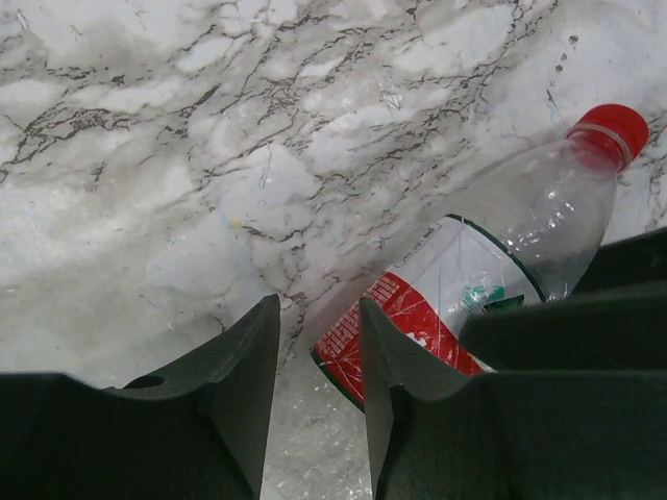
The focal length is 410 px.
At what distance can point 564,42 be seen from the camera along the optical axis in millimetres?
226

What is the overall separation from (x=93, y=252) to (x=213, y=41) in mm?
98

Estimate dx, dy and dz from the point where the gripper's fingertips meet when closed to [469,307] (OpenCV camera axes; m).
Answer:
(0.057, 0.001, 0.005)

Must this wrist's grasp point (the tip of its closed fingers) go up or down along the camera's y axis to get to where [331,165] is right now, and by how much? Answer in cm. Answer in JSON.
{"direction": "up", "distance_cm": 6.0}

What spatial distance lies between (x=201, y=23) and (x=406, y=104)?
0.10 metres

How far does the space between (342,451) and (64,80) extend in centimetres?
20.1

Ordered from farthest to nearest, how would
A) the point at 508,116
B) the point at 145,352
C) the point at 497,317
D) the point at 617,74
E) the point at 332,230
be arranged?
the point at 617,74, the point at 508,116, the point at 332,230, the point at 145,352, the point at 497,317

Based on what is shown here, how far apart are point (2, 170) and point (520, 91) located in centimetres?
23.9

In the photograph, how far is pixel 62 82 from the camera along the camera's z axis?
14.9cm

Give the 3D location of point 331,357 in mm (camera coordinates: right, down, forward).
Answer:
(-2, 40, 161)

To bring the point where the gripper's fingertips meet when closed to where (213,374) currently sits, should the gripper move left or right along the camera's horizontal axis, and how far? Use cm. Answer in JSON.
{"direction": "left", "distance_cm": 1.7}

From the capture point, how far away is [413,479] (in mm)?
60

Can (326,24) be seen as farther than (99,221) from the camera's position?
Yes

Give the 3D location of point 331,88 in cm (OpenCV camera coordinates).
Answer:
(-0.2, -7.5, 18.4)

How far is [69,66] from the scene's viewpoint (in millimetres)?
150

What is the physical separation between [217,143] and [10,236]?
83 mm

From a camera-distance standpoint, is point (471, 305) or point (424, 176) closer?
point (471, 305)

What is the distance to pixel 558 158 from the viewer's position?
0.19 metres

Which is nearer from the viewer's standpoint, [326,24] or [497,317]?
[497,317]

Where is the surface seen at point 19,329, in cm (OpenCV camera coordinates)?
(-12.0, 2.8, 15.2)

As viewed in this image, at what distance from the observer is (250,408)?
10.0cm

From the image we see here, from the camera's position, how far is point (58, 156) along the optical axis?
0.15 m

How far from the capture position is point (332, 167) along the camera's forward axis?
0.19 metres

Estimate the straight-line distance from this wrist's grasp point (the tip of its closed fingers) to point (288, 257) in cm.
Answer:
4.3

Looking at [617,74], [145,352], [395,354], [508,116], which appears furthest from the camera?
[617,74]

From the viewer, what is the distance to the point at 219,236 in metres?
0.17

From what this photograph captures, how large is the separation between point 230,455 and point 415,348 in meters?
0.05
